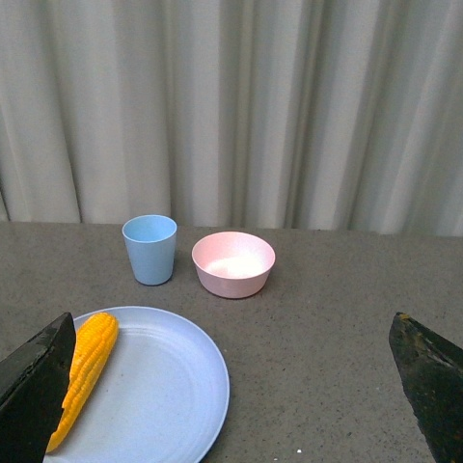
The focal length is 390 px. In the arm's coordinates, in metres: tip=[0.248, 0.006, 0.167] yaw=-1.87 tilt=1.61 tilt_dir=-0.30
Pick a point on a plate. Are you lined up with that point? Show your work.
Plate: pixel (155, 409)
Going straight down, the gripper lands: below the picture
Error right in the picture ≈ -0.053 m
Error up in the picture ≈ 0.182 m
Picture right, in the arm's axes = (cos(yaw), sin(yaw)) = (cos(-1.87), sin(-1.87)) = (-0.295, -0.956)
Picture up, in the arm's axes = (-sin(yaw), cos(yaw)) = (0.956, -0.295)
Move = error right × picture right + error up × picture up = -0.053 × (-0.295, -0.956) + 0.182 × (0.956, -0.295) = (0.190, -0.003) m
Goal = tip + move = (0.248, 0.006) + (0.190, -0.003) = (0.438, 0.003) m
Length of the move = √(0.190² + (-0.003)²) = 0.190 m
Lined up (within 0.02 m)? 0.190 ≥ 0.02, so no
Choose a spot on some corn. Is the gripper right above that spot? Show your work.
Corn: pixel (97, 335)
Going straight down, the gripper lands: below the picture
Error right in the picture ≈ -0.119 m
Error up in the picture ≈ 0.244 m
Picture right, in the arm's axes = (cos(yaw), sin(yaw)) = (cos(-1.87), sin(-1.87)) = (-0.295, -0.956)
Picture up, in the arm's axes = (-sin(yaw), cos(yaw)) = (0.956, -0.295)
Move = error right × picture right + error up × picture up = -0.119 × (-0.295, -0.956) + 0.244 × (0.956, -0.295) = (0.268, 0.042) m
Goal = tip + move = (0.248, 0.006) + (0.268, 0.042) = (0.516, 0.048) m
Length of the move = √(0.268² + 0.042²) = 0.271 m
Lined up (within 0.02 m)? 0.271 ≥ 0.02, so no
